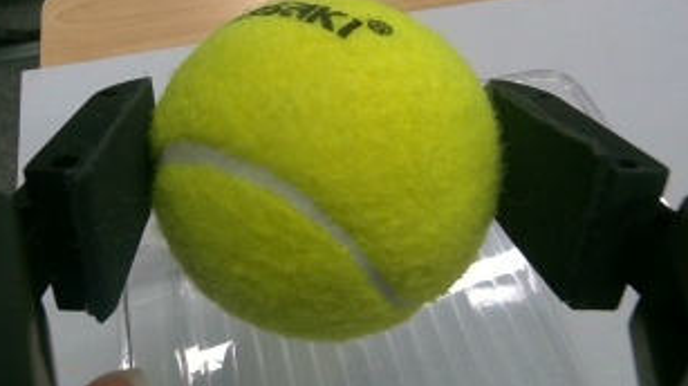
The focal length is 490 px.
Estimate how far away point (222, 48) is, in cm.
9.0
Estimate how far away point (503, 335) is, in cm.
19.5
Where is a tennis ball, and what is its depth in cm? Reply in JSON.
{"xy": [323, 126], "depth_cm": 7.7}
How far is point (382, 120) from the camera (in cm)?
7.8
